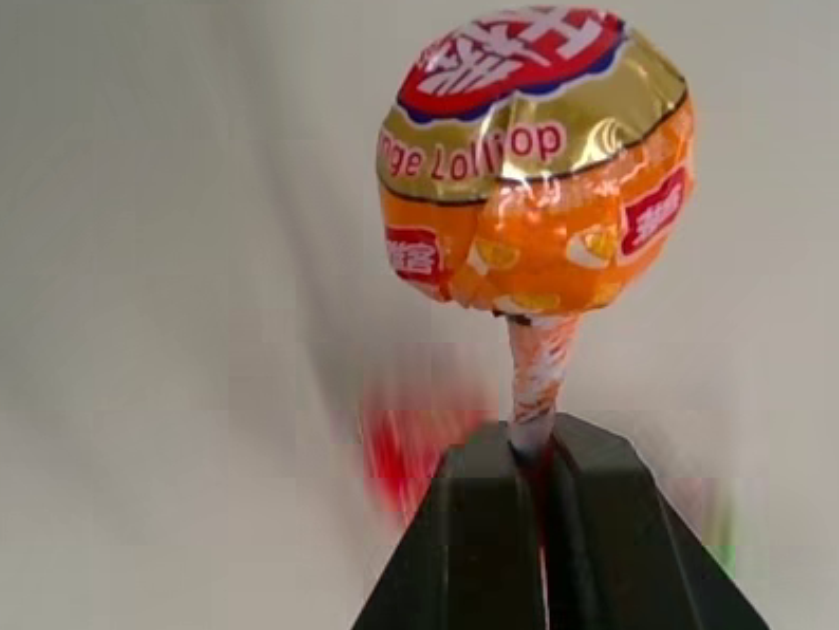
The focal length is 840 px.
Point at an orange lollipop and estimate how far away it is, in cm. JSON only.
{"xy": [535, 163], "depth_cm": 7.4}
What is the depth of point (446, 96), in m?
0.078
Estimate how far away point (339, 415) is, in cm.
16.3
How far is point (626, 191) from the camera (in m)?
0.076
